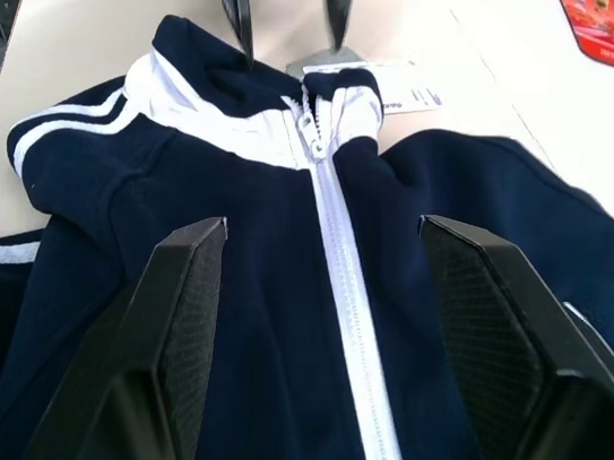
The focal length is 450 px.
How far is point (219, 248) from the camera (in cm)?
10.6
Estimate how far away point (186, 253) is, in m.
0.08
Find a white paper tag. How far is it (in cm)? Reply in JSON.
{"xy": [405, 92], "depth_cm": 35.4}
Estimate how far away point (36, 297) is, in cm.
16.5
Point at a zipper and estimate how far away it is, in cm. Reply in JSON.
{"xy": [368, 385], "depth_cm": 17.3}
